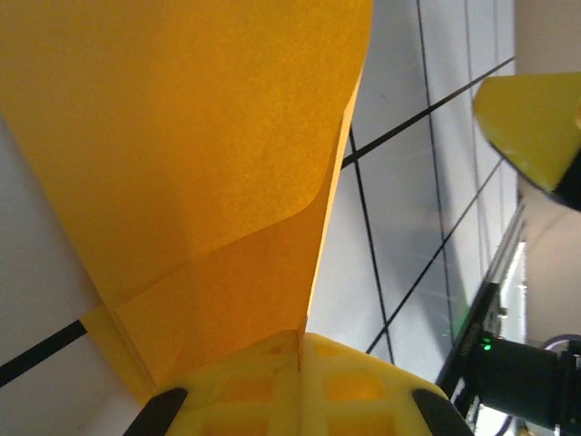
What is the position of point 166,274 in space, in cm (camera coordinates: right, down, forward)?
(-3.3, 1.5, 9.7)

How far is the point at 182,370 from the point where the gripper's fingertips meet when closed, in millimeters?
34

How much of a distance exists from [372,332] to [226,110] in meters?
0.142

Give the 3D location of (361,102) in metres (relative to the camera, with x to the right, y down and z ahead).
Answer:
(0.035, -0.056, 0.171)

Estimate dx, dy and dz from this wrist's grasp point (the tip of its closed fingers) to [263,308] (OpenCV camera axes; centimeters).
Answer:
(-1.0, -0.5, 2.5)

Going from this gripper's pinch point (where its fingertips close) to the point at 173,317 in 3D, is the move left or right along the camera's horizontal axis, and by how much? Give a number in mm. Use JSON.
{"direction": "left", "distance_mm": 33}

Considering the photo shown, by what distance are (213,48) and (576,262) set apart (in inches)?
25.13

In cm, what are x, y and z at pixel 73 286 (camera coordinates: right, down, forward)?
(-4.9, 1.5, 8.2)

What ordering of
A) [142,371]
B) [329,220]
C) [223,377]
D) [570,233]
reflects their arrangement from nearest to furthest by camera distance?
[223,377], [142,371], [329,220], [570,233]

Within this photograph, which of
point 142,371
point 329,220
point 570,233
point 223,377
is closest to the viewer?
point 223,377

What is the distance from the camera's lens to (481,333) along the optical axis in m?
0.337

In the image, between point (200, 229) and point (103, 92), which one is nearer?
point (103, 92)

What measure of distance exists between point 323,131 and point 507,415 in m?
0.345

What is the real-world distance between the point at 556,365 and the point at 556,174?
0.194 m

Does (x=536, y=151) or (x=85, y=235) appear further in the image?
(x=536, y=151)

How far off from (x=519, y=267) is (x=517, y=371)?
0.288 meters

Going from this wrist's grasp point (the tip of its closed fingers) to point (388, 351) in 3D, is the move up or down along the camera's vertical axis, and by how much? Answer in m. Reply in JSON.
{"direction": "down", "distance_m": 0.043}

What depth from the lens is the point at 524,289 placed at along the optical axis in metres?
0.554

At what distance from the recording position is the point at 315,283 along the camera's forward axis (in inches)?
5.99

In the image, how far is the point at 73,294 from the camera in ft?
0.268

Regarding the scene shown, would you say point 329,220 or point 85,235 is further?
point 329,220

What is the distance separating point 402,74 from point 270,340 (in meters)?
0.176

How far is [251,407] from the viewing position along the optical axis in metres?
0.059

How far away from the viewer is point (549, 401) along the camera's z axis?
0.888 ft

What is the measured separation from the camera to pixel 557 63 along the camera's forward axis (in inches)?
17.59

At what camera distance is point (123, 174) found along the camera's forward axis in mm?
87

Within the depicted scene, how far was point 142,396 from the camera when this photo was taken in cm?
9.5
